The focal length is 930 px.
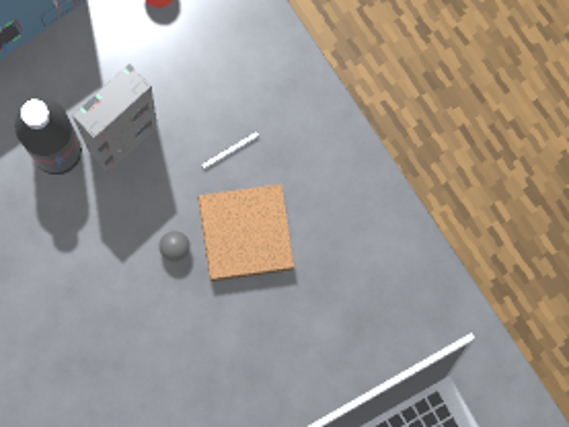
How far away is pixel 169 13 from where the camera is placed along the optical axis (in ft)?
4.11

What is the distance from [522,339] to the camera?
2.11 metres

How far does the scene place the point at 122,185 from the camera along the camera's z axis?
47.34 inches

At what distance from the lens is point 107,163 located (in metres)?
1.17

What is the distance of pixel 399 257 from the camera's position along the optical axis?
1217mm

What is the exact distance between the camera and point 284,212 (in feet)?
3.90

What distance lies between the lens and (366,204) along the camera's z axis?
1227 mm
